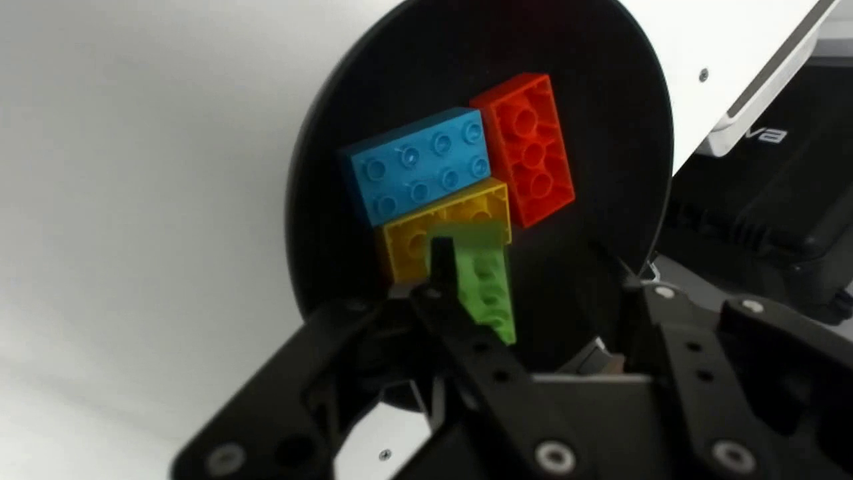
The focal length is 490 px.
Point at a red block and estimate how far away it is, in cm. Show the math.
Pixel: (533, 151)
Endpoints: (506, 81), (549, 214)
Span in pixels = sqrt((549 - 506)^2 + (214 - 81)^2) = 140 px
True span ≈ 5.8 cm
Distance = focal length * true span / span in pixels = 490 * 5.8 / 140 = 20.3 cm
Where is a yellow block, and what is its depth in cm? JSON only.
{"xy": [407, 252], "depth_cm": 18.4}
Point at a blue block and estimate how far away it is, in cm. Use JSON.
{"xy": [419, 167], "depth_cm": 17.9}
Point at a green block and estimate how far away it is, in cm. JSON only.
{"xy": [492, 287], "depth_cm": 16.9}
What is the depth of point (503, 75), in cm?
19.2
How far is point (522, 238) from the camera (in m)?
0.237
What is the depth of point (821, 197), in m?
0.880
